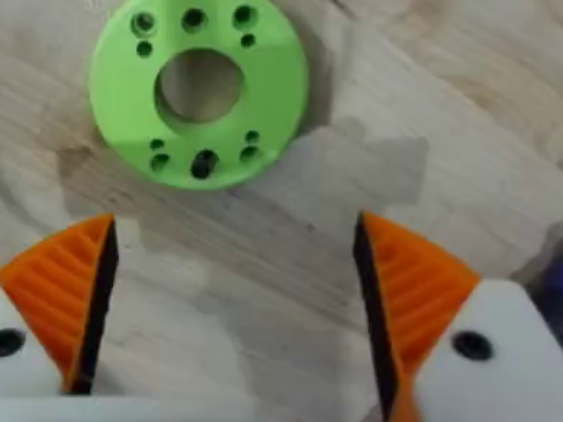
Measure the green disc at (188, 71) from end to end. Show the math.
Physical size: about 8.6 cm
Endpoints: (122, 6), (275, 158)
Apparent size = sqrt((275 - 122)^2 + (158 - 6)^2) = 216 px
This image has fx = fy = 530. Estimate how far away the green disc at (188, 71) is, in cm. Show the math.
Depth = focal length * physical size / apparent size = 530 * 8.6 / 216 = 21.1 cm
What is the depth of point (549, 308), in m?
0.282
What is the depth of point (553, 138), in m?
0.258
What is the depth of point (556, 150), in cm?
26.1
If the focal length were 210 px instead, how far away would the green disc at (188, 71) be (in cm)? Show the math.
Depth = focal length * physical size / apparent size = 210 * 8.6 / 216 = 8.4 cm
